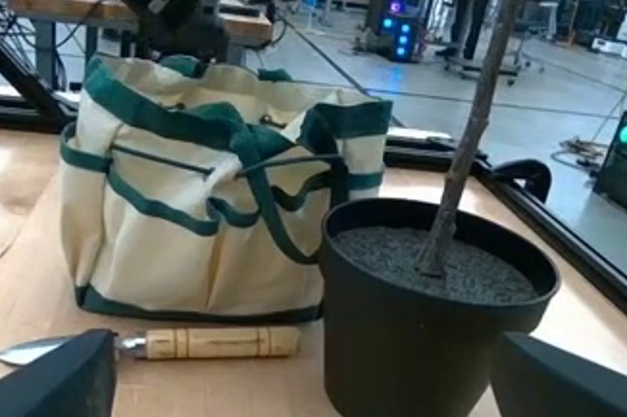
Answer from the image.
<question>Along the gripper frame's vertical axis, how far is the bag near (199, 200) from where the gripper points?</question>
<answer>3.5 cm down</answer>
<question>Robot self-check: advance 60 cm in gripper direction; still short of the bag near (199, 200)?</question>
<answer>No</answer>
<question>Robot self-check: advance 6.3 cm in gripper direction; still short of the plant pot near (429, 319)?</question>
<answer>Yes</answer>
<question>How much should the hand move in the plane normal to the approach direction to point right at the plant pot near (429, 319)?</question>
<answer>6.7 cm right / 6.8 cm down</answer>
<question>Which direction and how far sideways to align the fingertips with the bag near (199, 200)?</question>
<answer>4.0 cm left</answer>
